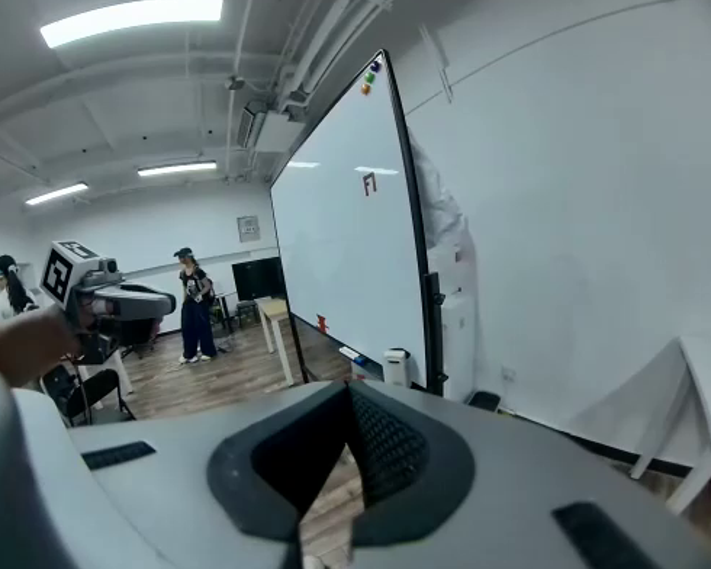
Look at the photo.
Which one is less deep in the scene, the surface at [428, 108] or the person @ [192, 304]? Answer: The surface at [428, 108].
Between the surface at [177, 327] and the surface at [180, 147], what's closest to the camera? Answer: The surface at [180, 147].
Please compute the straight-line distance between the person @ [192, 304] and the surface at [354, 196]. Answer: 312 cm.
Estimate depth: the surface at [205, 221]. Answer: 412 cm.
What depth does the camera see the surface at [341, 241] at? Answer: 76 cm.
What's the distance to the surface at [290, 302] from the camera position? Answer: 148 cm.
How far from the camera would you say the surface at [354, 196] is? Answer: 64 cm.
